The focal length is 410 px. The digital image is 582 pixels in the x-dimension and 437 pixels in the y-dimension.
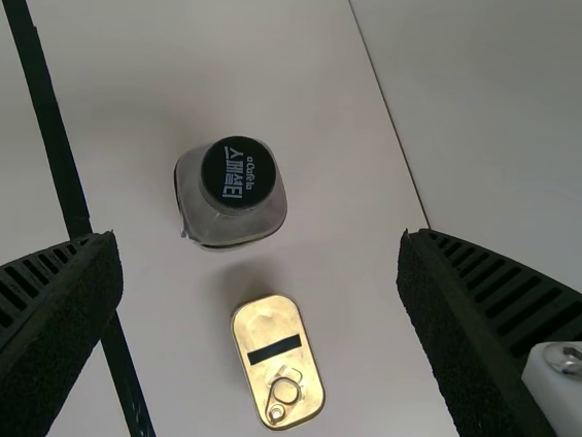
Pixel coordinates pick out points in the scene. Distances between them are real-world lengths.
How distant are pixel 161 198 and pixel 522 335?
12.88 inches

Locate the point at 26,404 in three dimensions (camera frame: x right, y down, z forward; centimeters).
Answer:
(-4.7, 3.3, 7.0)

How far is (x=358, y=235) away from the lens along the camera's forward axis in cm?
39.2

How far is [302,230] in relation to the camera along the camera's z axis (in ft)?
1.248

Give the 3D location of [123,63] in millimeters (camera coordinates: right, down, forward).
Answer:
(-153, -141, 365)

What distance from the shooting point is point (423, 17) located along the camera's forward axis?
0.337 m

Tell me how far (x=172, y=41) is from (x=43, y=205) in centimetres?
18.7

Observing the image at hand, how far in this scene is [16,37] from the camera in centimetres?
34.8

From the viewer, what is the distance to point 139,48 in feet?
1.212

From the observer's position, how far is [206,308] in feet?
1.157

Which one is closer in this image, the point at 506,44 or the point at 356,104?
the point at 506,44

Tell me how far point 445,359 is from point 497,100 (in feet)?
0.880

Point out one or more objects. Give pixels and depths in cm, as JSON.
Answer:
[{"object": "bottle", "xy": [239, 180], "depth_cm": 20.7}, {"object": "SPAM tin", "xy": [277, 362], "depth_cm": 31.6}]

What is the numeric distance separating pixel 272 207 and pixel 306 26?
25.3 cm

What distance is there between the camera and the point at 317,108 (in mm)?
400

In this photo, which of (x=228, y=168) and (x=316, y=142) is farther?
(x=316, y=142)

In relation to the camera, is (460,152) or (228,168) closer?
(228,168)

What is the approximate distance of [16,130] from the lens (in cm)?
33.8
